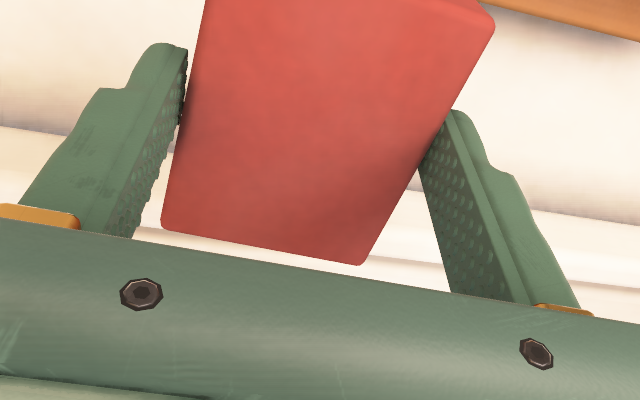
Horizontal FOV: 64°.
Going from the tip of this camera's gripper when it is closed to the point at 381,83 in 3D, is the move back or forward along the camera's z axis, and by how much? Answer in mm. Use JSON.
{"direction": "back", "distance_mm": 19}

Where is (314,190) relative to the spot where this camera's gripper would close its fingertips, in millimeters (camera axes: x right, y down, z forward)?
(1, 24, 2)

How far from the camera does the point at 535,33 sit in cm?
35.7

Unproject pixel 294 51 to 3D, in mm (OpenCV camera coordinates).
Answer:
(-6, -36, 124)

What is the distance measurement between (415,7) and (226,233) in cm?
8.6

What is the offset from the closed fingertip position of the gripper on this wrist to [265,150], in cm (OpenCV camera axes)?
(-1.2, 1.3, -0.9)

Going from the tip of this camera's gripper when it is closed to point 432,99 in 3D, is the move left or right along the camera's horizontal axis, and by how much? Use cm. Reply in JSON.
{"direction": "right", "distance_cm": 3.2}

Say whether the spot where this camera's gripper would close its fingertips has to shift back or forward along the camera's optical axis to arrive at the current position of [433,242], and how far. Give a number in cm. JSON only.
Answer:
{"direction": "forward", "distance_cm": 21.8}

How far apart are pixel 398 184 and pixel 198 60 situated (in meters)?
0.067

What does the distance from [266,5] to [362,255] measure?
3.44 inches

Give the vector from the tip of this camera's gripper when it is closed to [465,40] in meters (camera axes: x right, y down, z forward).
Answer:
(0.038, -0.012, -0.025)

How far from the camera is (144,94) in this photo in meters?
0.114

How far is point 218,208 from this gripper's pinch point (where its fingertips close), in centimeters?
4.1

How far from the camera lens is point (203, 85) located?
128mm

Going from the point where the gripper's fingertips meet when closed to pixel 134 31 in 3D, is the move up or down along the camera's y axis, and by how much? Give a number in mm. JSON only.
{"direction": "up", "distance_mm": 83}

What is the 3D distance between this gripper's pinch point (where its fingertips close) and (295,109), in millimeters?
17

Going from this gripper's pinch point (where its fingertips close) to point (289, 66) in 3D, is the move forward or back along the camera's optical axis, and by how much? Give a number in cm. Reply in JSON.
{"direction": "back", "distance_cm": 2.4}

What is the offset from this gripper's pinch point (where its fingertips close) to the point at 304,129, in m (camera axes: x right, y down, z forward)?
(-0.001, 0.008, -0.012)

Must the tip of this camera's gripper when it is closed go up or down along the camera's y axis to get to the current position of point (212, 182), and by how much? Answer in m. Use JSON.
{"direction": "down", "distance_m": 0.022}

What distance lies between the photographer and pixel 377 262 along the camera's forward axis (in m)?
0.502
